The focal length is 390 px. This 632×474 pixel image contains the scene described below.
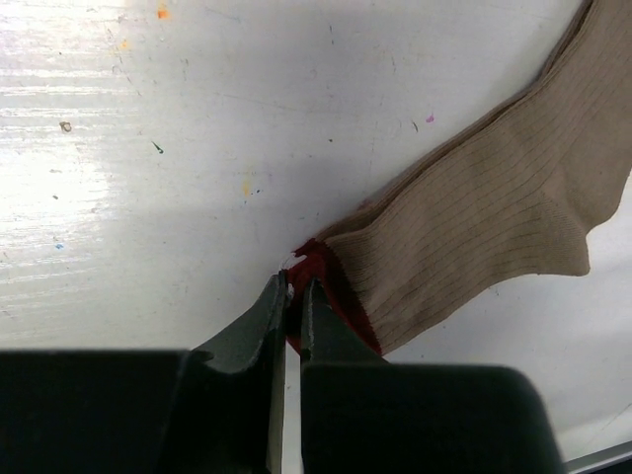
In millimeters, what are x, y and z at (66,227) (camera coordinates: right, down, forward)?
(-81, -4, 126)

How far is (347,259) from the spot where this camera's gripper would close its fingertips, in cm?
2.3

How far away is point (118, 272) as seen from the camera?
0.451 feet

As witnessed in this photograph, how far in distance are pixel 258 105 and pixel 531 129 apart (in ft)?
0.372

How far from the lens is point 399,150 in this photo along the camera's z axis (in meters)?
0.149

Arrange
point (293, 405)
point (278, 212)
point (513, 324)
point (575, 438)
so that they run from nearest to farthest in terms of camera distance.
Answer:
1. point (293, 405)
2. point (278, 212)
3. point (513, 324)
4. point (575, 438)

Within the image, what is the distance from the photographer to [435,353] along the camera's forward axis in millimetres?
209

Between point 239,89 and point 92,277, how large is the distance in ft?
0.273

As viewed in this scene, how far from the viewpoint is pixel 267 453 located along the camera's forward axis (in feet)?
0.236

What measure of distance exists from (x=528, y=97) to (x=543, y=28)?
0.081ft

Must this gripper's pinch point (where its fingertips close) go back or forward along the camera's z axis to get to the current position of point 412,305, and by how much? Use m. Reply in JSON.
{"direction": "forward", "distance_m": 0.032}

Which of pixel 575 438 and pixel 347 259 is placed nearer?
pixel 347 259

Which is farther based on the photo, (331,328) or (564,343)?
(564,343)

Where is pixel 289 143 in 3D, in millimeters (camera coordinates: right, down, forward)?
(-9, -34, 136)

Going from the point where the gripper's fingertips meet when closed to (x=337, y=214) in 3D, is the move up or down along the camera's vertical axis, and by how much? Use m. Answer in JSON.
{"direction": "up", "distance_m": 0.027}

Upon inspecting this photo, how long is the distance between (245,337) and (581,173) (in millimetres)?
173

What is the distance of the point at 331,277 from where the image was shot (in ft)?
0.530

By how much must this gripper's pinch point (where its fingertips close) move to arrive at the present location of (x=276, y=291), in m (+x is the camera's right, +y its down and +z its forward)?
(-0.006, -0.001, -0.027)

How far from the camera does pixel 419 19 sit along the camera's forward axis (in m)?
0.130

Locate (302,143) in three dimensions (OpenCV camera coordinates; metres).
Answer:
(-0.004, -0.034, 0.137)

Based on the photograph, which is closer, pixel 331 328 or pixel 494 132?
pixel 331 328

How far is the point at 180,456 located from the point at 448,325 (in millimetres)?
193

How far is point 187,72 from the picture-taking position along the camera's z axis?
11.7 centimetres

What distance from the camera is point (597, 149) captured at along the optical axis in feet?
0.571

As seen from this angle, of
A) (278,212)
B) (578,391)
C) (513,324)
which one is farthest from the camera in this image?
(578,391)

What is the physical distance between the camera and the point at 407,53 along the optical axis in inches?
5.26

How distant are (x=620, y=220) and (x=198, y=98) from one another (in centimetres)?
22.2
